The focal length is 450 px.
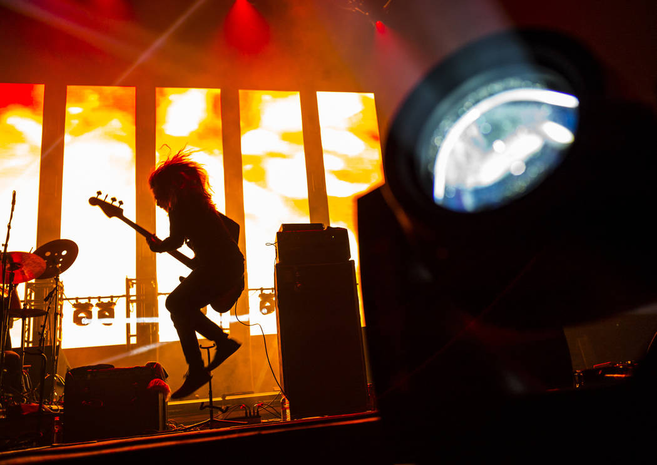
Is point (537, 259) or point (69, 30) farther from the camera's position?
point (69, 30)

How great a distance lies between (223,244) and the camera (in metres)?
2.38

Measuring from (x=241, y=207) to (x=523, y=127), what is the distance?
5.93 m

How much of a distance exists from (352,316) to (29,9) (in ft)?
21.3

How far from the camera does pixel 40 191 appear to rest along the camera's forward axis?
19.0 ft

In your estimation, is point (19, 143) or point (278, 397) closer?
point (278, 397)

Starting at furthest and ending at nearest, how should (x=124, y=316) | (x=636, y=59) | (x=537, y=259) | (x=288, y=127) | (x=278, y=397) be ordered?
(x=288, y=127) → (x=124, y=316) → (x=278, y=397) → (x=636, y=59) → (x=537, y=259)

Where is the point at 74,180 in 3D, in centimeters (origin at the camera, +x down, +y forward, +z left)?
(-68, 591, 331)

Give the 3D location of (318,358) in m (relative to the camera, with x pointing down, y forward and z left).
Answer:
(0.64, 2.29, 0.05)

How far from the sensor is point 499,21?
344 centimetres

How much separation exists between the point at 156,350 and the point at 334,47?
5033 mm

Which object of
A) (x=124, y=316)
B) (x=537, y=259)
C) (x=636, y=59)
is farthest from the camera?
(x=124, y=316)

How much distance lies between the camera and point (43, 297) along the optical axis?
527 centimetres

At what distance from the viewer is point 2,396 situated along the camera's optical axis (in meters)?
3.14

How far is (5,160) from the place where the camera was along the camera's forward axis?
220 inches

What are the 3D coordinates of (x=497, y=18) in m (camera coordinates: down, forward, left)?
(-1.66, 3.53, -1.31)

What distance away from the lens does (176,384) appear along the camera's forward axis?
5504mm

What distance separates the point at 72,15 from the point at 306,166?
375 centimetres

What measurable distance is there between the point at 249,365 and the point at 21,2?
563cm

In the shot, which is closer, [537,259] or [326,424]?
[537,259]

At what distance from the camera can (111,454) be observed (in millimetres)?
467

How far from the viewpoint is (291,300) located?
7.79ft

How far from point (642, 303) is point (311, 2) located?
688cm
